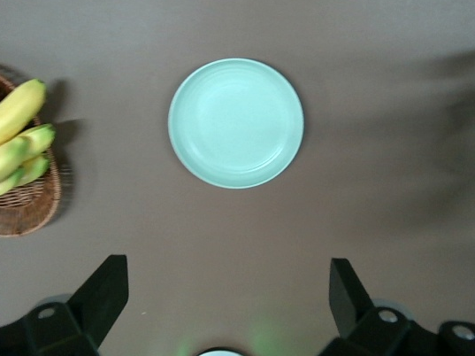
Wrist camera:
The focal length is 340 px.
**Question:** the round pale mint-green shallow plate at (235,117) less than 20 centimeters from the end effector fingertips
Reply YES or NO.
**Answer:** NO

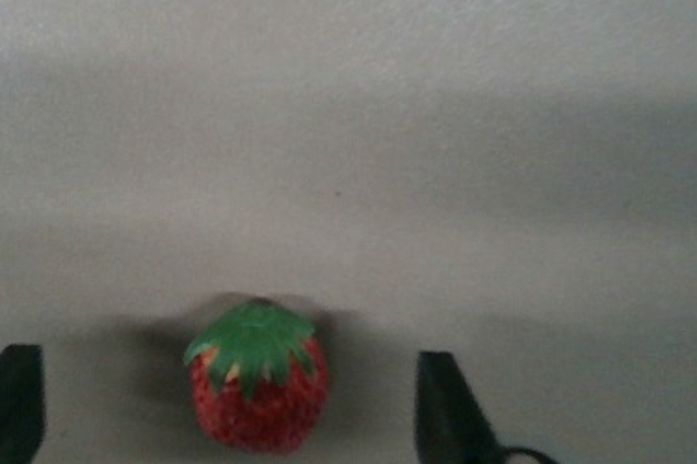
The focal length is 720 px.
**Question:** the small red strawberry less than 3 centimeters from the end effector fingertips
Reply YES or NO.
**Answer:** YES

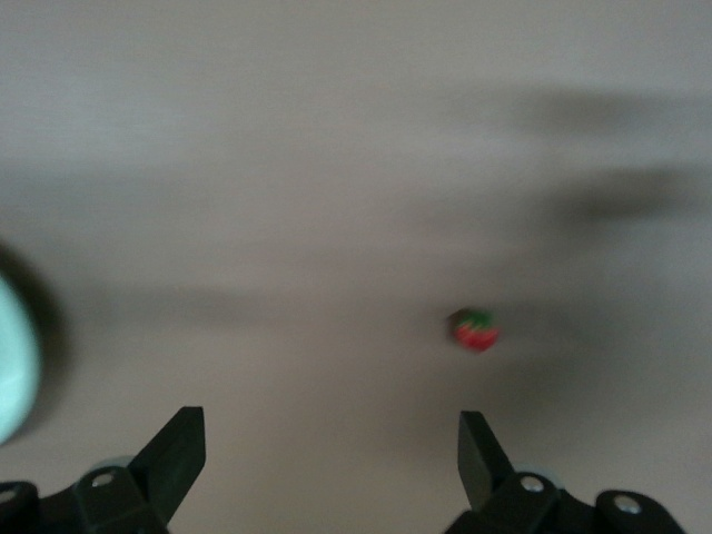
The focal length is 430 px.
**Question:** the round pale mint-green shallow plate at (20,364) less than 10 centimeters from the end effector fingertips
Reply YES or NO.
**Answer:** NO

